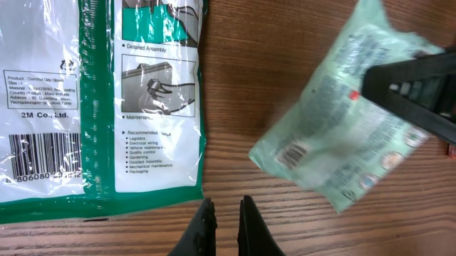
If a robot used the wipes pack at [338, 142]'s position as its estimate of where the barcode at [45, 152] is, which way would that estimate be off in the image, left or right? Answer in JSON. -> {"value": "right"}
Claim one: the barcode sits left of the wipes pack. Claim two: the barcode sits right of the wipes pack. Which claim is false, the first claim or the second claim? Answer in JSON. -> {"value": "the second claim"}
